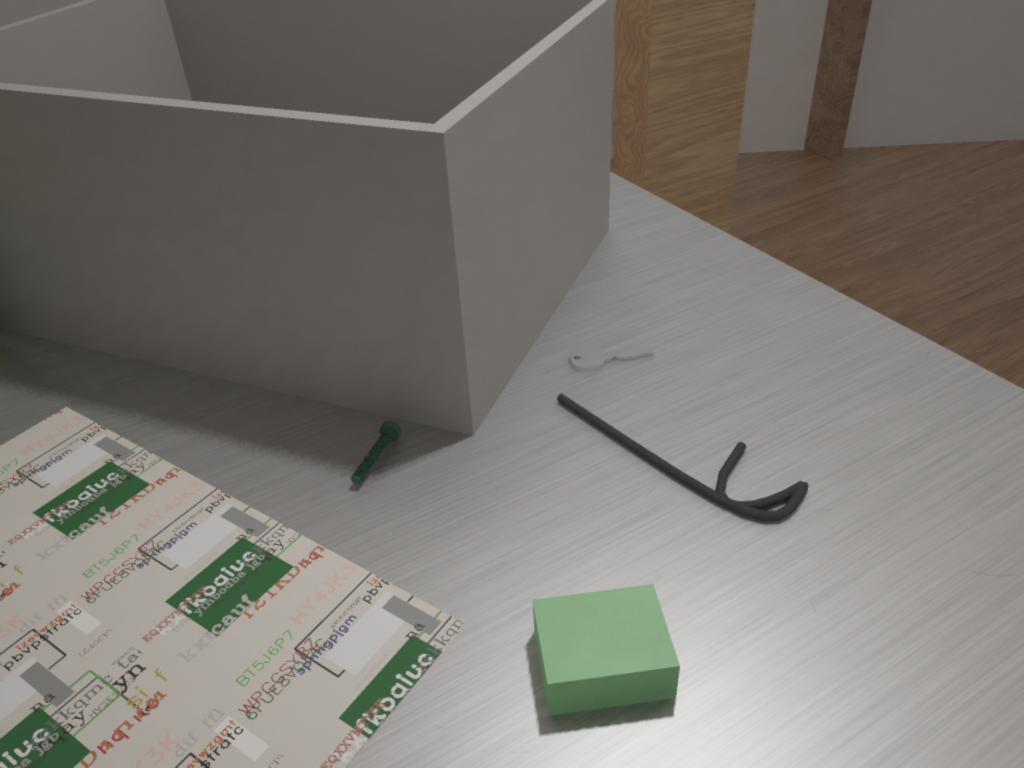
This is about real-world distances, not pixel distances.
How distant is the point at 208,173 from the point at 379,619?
0.777ft

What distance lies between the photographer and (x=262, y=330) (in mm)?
474

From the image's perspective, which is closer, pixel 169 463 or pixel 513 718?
pixel 513 718

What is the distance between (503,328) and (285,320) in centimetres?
12.1

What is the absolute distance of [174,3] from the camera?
668 mm

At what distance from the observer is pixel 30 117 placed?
17.52 inches

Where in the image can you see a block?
[604,649]

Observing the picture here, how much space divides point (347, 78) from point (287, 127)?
11.38 inches

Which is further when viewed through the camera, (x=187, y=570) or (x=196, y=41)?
(x=196, y=41)

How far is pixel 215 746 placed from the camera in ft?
1.045

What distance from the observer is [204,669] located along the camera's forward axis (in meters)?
0.346

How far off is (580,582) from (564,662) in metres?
0.060

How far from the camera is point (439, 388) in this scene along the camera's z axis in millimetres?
447

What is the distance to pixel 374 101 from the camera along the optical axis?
0.651 meters

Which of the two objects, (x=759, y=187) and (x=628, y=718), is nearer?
(x=628, y=718)

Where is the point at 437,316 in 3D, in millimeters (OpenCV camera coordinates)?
(-37, -34, 418)

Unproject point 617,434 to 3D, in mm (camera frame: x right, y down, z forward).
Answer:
(56, 27, 446)

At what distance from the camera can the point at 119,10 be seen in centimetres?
63.2
